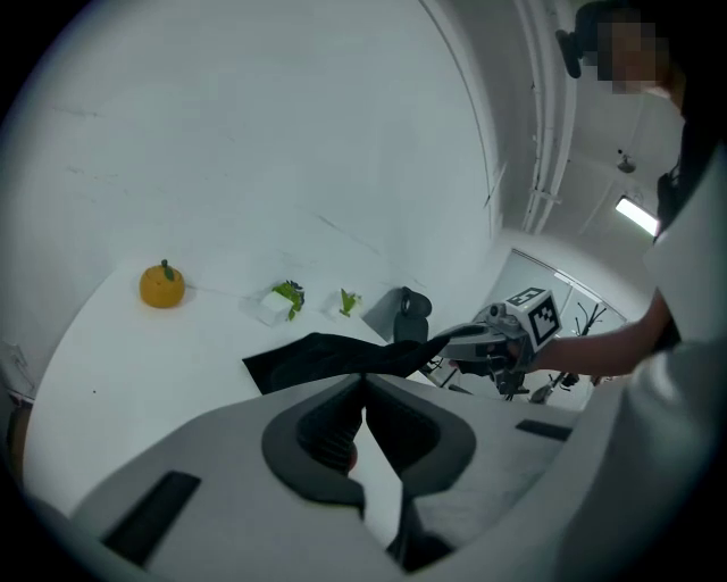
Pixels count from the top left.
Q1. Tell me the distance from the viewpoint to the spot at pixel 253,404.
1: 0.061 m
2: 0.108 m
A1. 1

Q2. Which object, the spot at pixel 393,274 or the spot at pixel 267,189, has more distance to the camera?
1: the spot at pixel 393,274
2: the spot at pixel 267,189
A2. 1

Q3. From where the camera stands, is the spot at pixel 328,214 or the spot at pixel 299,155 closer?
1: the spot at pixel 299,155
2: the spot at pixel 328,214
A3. 1

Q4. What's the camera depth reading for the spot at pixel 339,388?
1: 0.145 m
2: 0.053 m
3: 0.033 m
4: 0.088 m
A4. 4

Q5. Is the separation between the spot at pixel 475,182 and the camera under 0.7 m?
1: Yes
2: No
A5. 2

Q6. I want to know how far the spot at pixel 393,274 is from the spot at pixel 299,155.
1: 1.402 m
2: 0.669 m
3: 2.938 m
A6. 2

